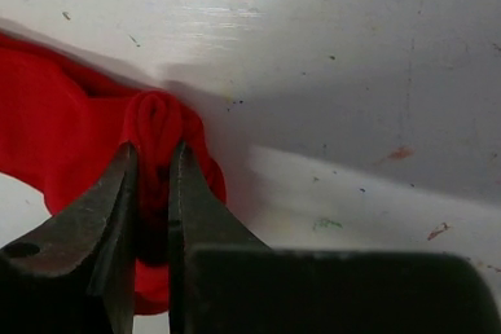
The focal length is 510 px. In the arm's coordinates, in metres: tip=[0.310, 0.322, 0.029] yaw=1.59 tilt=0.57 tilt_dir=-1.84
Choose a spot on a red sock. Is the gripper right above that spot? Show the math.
Red sock: pixel (45, 122)
Going straight down, the gripper lands at: (188, 120)
Offset right in the picture ~ -0.051 m
Offset up in the picture ~ -0.016 m
Picture right, in the arm's axes = (cos(yaw), sin(yaw)) = (cos(1.59), sin(1.59)) = (-0.019, 1.000)
Picture up, in the arm's axes = (-sin(yaw), cos(yaw)) = (-1.000, -0.019)
Move = offset right * picture right + offset up * picture up = -0.051 * (-0.019, 1.000) + (-0.016) * (-1.000, -0.019) = (0.017, -0.051) m
Target = tip + move = (0.310, 0.322) + (0.017, -0.051) = (0.327, 0.271) m
Length of the move = sqrt(0.017**2 + (-0.051)**2) = 0.054 m
Lined up (within 0.02 m)? 0.054 >= 0.02, so no
